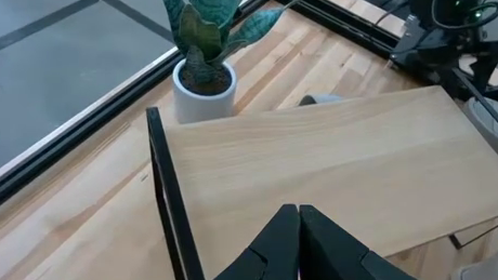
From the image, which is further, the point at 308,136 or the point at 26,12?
the point at 26,12

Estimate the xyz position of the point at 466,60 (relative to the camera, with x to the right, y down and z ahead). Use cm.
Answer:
(36.5, -13.4, 56.8)

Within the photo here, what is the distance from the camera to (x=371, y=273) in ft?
0.201

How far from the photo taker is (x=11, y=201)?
44.6cm

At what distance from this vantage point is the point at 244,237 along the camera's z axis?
31.1cm

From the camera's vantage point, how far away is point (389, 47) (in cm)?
75.7

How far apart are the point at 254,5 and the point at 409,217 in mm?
594

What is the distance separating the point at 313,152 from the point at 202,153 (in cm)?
12.0

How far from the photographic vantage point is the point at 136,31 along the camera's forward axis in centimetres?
211.4

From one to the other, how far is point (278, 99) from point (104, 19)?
6.078 ft

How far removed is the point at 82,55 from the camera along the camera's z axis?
193.3 cm

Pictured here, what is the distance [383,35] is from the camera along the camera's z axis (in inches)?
30.61

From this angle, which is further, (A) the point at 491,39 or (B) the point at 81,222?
(A) the point at 491,39

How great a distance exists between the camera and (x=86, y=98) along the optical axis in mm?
1763

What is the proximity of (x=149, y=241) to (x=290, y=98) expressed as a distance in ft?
1.129

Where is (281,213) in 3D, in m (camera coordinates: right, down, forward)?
(0.009, 0.020, 0.094)

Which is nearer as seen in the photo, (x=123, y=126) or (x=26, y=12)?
(x=123, y=126)
